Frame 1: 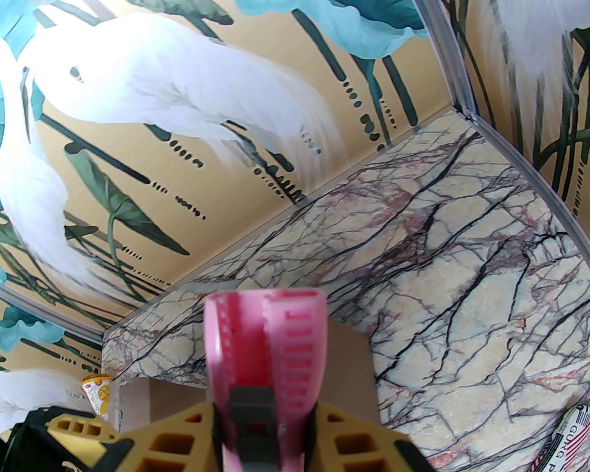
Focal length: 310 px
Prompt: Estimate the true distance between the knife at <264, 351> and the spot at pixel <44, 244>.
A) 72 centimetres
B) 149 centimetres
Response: A

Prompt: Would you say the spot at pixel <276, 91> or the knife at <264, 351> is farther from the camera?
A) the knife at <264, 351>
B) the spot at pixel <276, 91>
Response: B

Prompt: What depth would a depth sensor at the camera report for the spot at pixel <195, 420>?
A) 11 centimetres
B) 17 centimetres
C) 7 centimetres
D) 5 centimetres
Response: C

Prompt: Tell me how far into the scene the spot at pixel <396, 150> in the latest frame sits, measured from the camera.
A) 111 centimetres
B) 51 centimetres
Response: B

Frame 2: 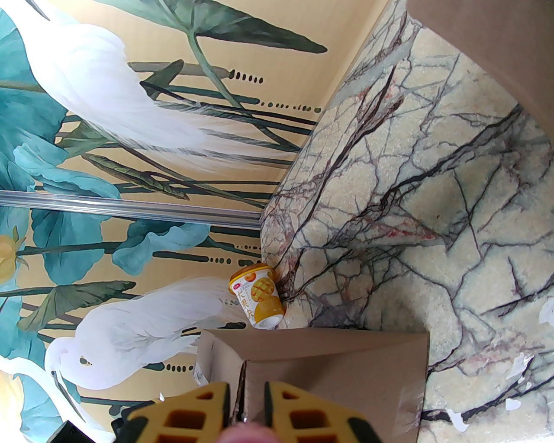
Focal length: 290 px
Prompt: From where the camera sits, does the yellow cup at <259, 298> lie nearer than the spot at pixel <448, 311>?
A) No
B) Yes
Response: A

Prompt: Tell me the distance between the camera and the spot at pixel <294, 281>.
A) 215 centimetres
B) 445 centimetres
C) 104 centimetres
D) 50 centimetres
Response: D

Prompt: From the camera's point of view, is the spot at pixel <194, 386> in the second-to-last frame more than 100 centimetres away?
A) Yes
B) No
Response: B

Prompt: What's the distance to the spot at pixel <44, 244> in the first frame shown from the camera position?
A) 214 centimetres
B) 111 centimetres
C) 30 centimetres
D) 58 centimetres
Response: D

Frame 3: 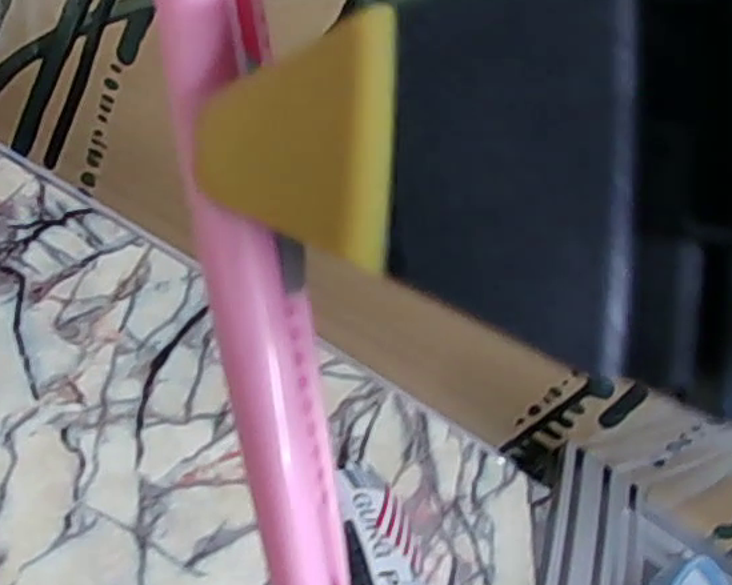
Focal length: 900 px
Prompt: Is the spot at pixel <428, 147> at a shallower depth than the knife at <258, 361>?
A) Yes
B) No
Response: A

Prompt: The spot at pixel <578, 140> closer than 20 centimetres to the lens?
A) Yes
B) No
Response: A

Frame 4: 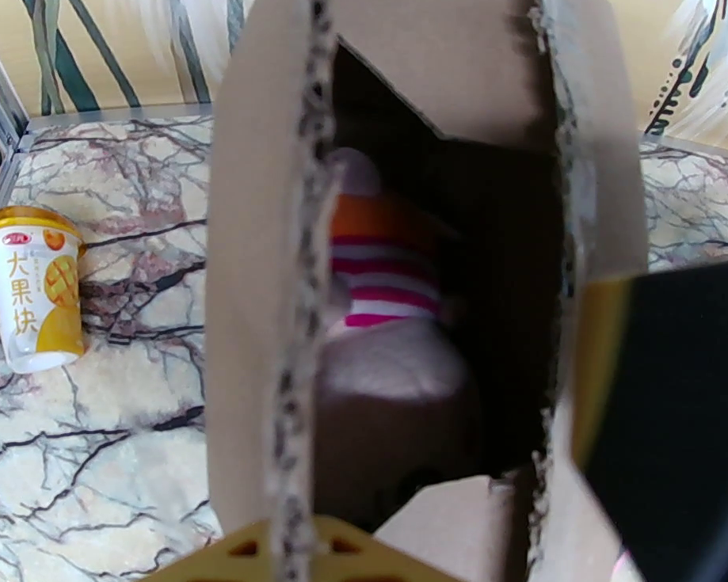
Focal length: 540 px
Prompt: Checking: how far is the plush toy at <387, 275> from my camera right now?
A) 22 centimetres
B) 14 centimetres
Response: A

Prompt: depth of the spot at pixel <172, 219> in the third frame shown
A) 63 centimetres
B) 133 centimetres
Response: A

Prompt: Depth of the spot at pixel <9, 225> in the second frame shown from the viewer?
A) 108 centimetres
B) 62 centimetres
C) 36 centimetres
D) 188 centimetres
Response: B

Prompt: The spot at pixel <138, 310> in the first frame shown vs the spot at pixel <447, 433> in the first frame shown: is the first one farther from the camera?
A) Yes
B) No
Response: A

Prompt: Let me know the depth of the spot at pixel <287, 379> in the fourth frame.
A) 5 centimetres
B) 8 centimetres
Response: A

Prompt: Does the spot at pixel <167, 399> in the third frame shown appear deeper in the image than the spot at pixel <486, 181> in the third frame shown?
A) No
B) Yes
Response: B

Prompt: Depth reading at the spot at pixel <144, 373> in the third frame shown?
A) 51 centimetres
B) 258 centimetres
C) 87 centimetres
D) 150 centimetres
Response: A

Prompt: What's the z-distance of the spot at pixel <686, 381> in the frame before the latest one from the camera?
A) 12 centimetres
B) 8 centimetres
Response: A

